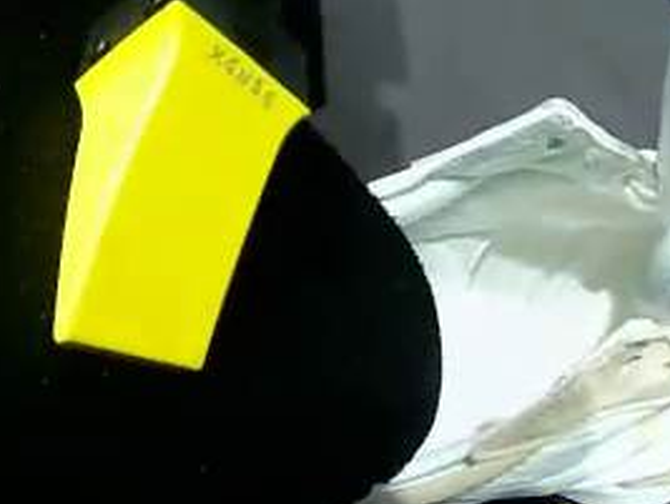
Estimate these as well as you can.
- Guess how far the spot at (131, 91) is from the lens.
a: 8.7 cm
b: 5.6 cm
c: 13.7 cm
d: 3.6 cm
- b
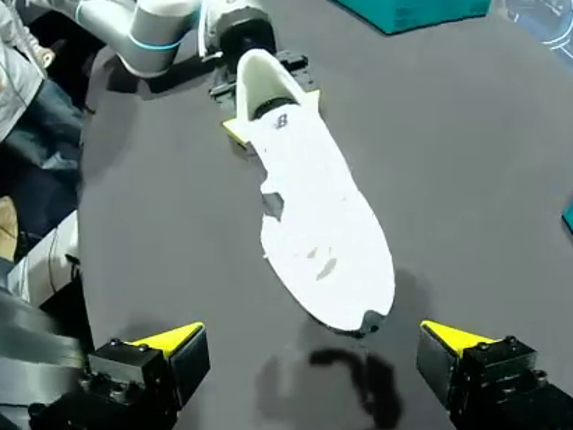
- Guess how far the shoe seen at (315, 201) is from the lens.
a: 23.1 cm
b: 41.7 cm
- a
